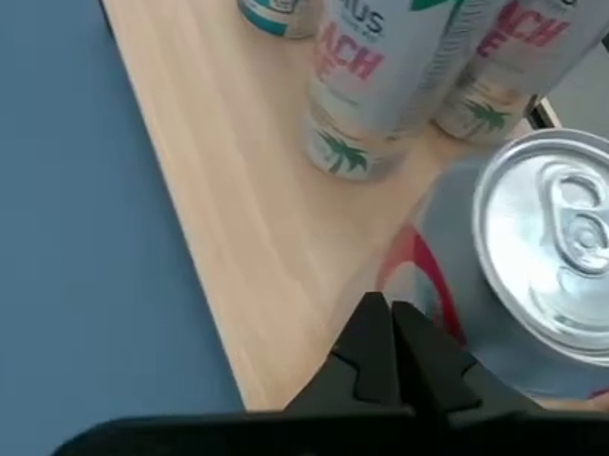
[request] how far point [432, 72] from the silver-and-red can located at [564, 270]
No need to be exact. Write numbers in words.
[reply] Eight centimetres
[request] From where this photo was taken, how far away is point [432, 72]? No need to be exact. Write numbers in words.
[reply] Fifteen centimetres
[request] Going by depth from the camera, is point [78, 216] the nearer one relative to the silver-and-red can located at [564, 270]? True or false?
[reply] False
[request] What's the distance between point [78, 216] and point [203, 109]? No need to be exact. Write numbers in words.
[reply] Nine centimetres
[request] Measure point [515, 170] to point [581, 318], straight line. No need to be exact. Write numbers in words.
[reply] Four centimetres
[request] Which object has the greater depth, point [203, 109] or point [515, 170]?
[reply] Point [203, 109]
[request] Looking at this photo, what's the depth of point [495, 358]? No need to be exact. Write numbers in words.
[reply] Ten centimetres
